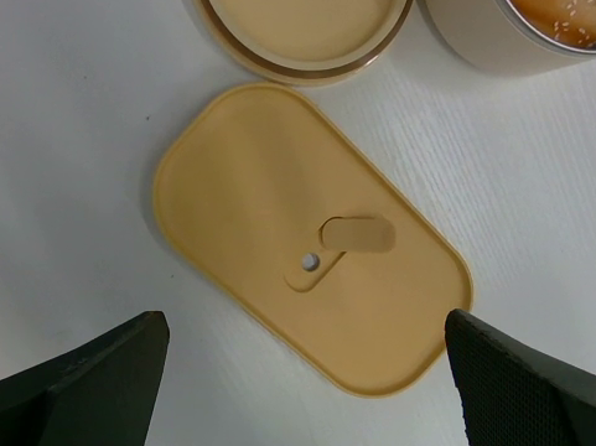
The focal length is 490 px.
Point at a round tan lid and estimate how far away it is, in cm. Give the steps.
Pixel: (305, 24)
Edge pixels: (208, 23), (402, 23)
Span in pixels = 402 - 208 = 194 px
True span: about 9.7 cm
Depth = focal length * true span / span in pixels = 490 * 9.7 / 194 = 24.5 cm
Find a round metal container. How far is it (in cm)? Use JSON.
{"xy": [472, 13], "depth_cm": 22.0}
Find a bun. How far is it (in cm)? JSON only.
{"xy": [571, 0], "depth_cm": 20.9}
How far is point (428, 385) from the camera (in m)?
0.293
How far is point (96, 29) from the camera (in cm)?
22.8
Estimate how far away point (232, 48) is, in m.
0.235
